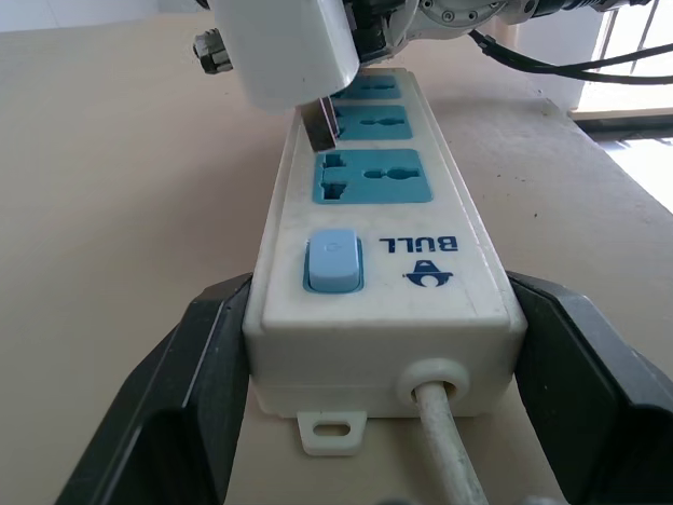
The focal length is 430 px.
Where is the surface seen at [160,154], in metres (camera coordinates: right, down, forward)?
(-0.095, -0.053, 0.229)

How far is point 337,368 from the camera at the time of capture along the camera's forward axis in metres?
0.090

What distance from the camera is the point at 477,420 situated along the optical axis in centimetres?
10.1

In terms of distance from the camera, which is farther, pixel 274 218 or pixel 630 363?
pixel 274 218

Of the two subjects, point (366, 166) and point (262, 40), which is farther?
point (366, 166)

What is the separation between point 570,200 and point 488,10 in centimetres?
9.6

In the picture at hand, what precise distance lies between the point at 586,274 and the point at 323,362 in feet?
0.326

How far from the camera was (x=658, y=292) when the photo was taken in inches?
5.14

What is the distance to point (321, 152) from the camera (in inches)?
5.51

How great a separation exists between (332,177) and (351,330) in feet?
0.193

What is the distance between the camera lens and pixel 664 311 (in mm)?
124

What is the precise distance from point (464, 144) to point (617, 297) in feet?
0.364

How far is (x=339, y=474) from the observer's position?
9.4 cm

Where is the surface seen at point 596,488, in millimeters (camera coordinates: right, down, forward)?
(41, 37, 67)

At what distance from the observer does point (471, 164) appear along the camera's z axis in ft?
0.649

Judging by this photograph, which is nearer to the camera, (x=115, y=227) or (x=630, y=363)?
(x=630, y=363)

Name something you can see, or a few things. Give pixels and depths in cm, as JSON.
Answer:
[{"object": "white charger", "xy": [284, 44], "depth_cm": 8.7}, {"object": "power strip", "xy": [383, 255], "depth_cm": 9.8}]

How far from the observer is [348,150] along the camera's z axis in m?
0.141
